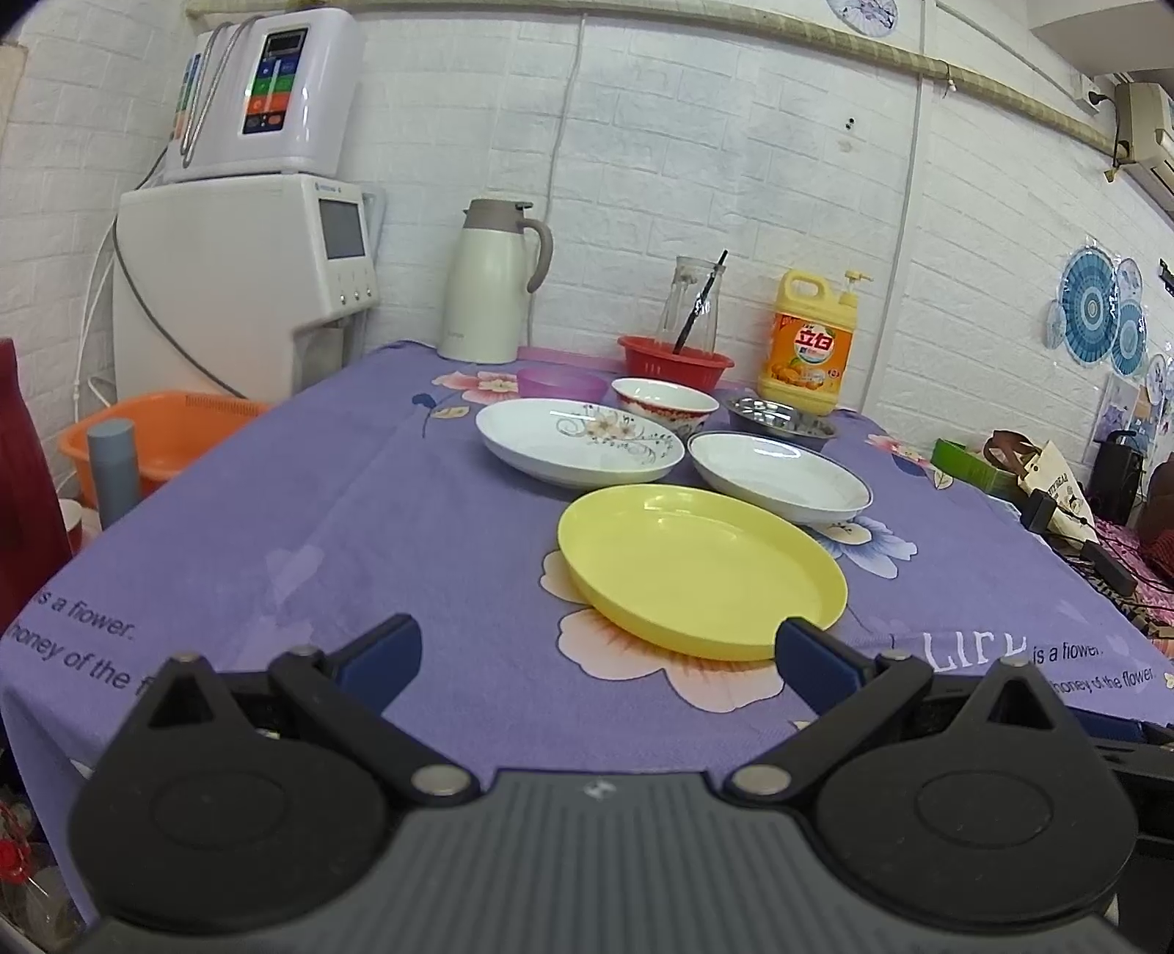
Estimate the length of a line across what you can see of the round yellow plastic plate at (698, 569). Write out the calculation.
Real span ≈ 17.3 cm
Edge pixels: (557, 531), (840, 617)
Apparent span = √((840 - 557)² + (617 - 531)²) = 296 px
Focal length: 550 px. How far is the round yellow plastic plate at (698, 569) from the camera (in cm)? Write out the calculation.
Distance = focal length × real span / apparent span = 550 × 17.3 / 296 = 32.1 cm
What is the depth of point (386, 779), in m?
0.058
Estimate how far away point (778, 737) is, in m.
0.216
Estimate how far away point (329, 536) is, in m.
0.298
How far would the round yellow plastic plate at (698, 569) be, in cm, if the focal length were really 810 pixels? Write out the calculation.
Distance = focal length × real span / apparent span = 810 × 17.3 / 296 = 47.3 cm
